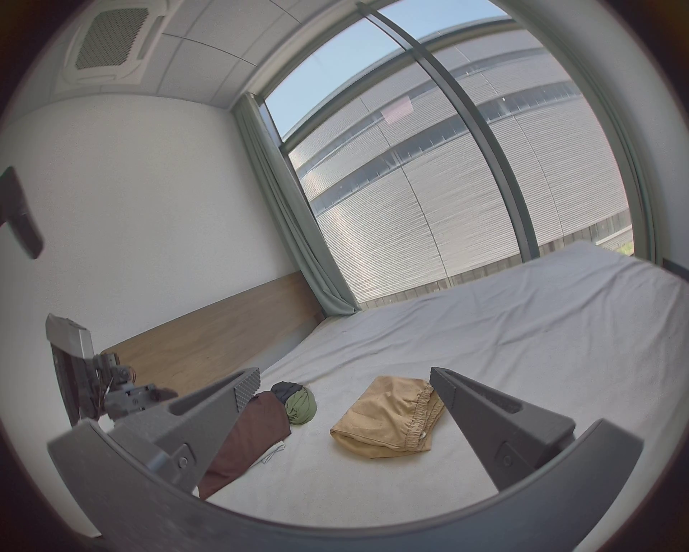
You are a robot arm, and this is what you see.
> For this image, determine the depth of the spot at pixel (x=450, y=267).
116.5cm
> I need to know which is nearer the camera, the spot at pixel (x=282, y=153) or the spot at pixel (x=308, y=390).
the spot at pixel (x=308, y=390)
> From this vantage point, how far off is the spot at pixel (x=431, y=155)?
104.2cm
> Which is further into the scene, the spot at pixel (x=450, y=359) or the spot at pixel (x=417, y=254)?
the spot at pixel (x=417, y=254)
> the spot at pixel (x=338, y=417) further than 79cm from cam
no
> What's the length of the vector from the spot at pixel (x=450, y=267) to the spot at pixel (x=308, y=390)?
113.1cm
